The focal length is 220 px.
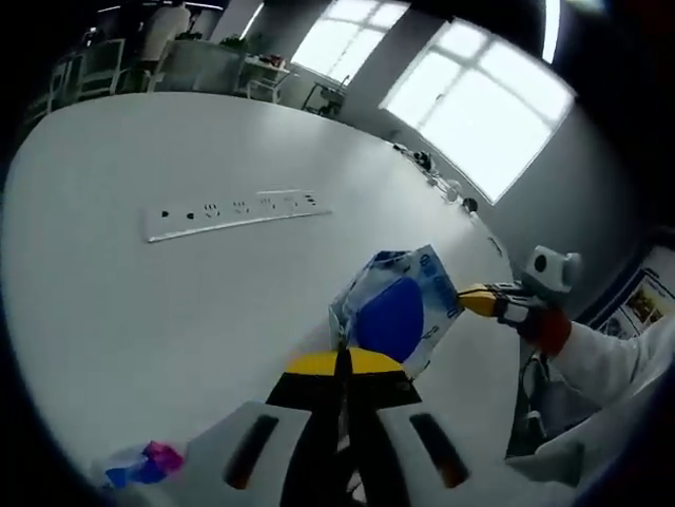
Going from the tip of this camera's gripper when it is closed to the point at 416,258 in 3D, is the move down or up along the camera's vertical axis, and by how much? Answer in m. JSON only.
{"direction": "up", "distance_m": 0.043}

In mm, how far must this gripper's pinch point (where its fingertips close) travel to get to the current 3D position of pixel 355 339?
26

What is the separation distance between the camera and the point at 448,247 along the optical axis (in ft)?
1.92

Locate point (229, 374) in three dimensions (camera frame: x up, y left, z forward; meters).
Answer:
(-0.096, 0.090, 0.138)

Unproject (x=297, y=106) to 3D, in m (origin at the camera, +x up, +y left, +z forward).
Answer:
(2.348, 0.756, 2.986)

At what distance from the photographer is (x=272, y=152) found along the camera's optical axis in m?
0.40

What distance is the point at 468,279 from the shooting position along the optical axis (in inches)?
20.75

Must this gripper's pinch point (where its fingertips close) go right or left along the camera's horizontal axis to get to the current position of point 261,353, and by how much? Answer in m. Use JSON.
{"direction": "left", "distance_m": 0.068}

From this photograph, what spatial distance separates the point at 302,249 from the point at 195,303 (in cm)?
14.7

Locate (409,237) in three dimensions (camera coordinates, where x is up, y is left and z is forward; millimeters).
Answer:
(33, -143, 477)

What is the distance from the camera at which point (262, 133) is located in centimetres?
44.4

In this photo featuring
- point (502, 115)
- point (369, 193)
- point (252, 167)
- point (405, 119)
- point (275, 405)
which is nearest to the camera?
point (275, 405)

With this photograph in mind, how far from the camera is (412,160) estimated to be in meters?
1.40

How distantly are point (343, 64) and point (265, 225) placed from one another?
348.0 cm

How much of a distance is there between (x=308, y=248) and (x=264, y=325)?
0.405ft

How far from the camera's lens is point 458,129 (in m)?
1.85

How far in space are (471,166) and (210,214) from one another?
7.695 feet

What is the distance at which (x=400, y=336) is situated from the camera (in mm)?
181

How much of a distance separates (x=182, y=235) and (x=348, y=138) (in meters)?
0.77

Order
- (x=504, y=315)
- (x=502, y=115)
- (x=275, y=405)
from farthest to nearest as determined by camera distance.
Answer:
(x=502, y=115)
(x=504, y=315)
(x=275, y=405)

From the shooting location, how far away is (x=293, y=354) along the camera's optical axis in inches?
7.13

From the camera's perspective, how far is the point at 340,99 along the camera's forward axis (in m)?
2.41

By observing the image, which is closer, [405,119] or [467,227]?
[467,227]

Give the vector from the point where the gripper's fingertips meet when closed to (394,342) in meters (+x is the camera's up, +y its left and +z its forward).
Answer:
(-0.027, -0.045, 0.051)

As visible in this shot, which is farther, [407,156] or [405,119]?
[405,119]

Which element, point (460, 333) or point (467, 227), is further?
point (467, 227)

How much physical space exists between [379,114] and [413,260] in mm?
2668
